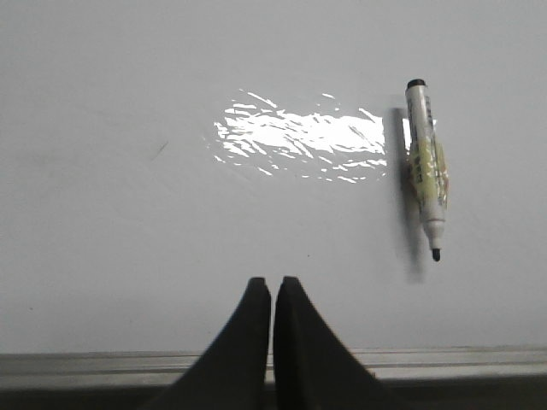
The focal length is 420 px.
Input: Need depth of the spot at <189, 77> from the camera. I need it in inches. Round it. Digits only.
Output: 12
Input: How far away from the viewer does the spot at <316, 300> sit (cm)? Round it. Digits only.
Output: 27
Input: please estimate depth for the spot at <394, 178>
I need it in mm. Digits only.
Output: 307
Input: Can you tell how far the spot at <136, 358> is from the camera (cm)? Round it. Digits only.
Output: 24
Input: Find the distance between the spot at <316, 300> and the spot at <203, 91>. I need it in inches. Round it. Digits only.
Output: 7
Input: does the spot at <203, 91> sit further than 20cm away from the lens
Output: Yes.
